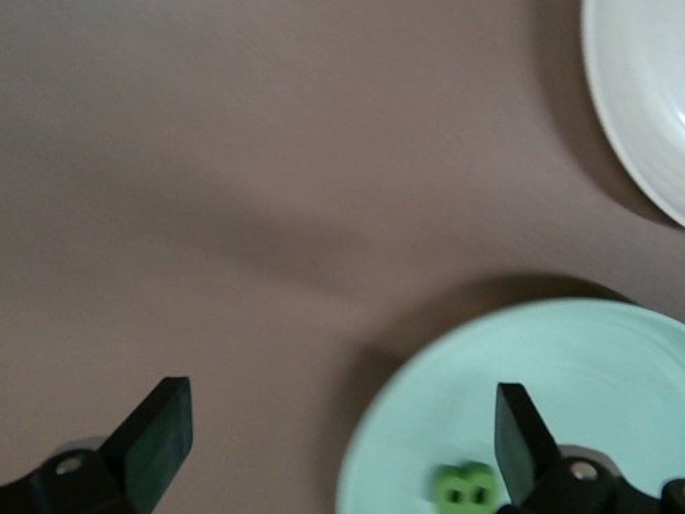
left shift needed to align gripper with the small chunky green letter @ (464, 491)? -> no
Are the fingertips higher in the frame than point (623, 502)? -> yes
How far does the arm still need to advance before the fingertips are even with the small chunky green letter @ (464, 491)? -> 7.3 cm
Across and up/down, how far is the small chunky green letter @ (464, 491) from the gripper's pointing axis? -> right by 5.1 cm / down by 7.6 cm
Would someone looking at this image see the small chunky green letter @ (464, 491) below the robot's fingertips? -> yes
